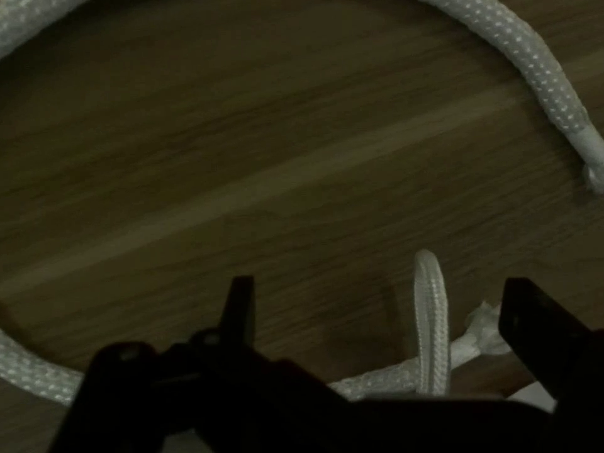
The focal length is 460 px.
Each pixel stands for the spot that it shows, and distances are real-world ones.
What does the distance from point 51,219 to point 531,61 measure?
0.209 m

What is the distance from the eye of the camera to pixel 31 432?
0.201 metres

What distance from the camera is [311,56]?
0.620 feet

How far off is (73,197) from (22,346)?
0.067m

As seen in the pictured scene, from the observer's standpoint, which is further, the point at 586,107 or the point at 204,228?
the point at 586,107

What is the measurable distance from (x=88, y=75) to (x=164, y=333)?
110 millimetres

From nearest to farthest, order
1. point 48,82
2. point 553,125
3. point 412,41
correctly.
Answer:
point 48,82, point 412,41, point 553,125

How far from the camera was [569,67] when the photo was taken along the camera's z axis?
0.216 metres

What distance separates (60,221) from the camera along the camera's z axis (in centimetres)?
18.3

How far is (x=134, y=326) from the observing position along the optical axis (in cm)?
19.9

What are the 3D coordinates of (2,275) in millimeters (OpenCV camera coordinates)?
(-120, 20, 183)

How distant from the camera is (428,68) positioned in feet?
0.659

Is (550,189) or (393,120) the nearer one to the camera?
(393,120)

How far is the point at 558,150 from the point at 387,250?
9.6cm

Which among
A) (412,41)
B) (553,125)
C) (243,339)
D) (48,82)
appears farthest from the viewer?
(553,125)

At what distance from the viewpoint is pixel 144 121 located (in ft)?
0.593

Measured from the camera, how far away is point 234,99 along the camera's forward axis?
0.611 feet

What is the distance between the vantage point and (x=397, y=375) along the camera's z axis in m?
0.225

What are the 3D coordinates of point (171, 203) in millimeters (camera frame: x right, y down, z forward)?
(-54, -10, 190)

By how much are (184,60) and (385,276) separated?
0.425 ft

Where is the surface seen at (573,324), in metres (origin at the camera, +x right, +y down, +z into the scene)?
(0.074, 0.027, 0.128)

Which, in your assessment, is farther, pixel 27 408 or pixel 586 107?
pixel 586 107

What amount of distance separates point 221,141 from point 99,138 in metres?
0.047
